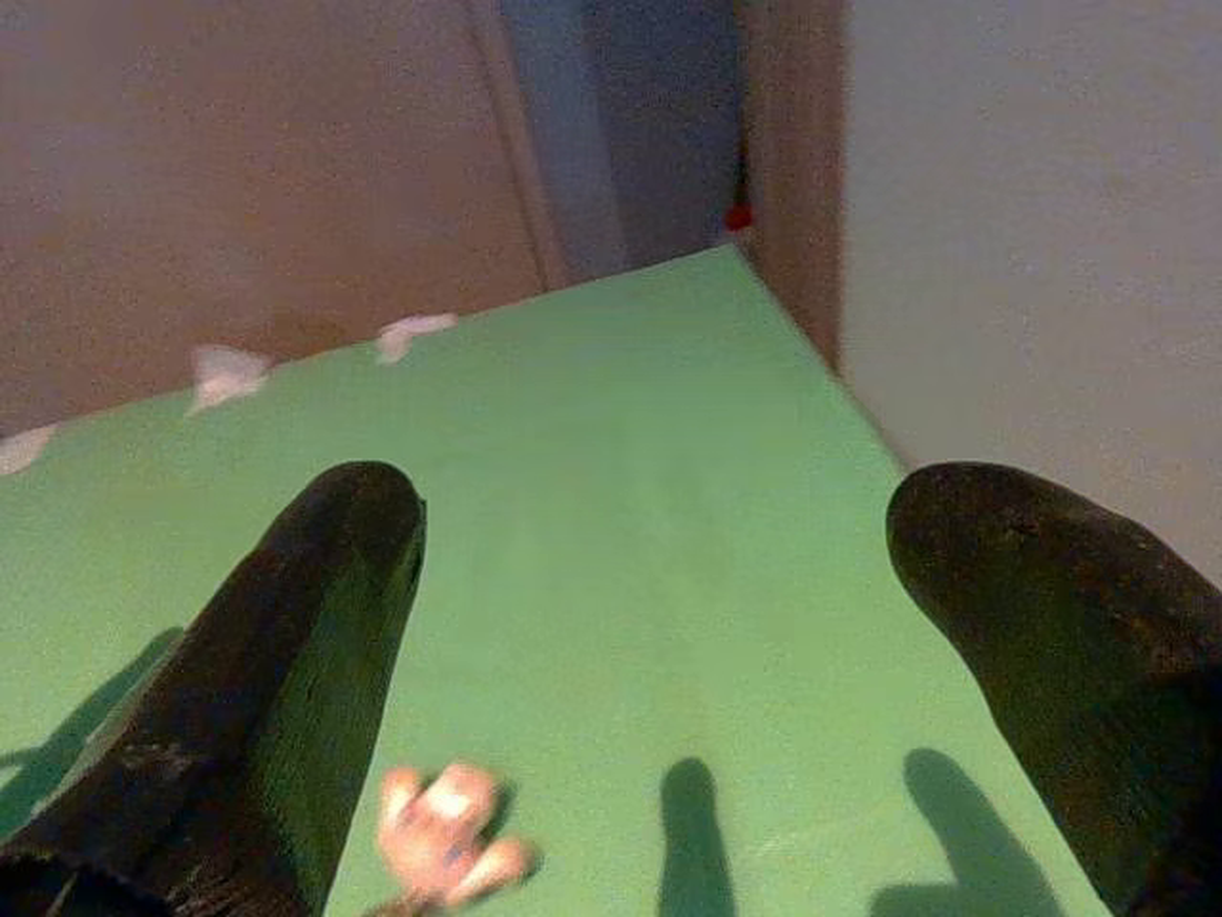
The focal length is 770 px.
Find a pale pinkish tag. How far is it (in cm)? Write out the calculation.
Position in the image: (449, 833)
Endpoints: (377, 840), (526, 840)
Apparent span = 526 - 377 = 149 px
Actual span ≈ 4.4 cm
Depth = focal length * actual span / apparent span = 770 * 4.4 / 149 = 22.7 cm
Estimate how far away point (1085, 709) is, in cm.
7.0
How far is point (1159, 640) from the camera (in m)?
0.063
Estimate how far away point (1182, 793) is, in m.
0.061
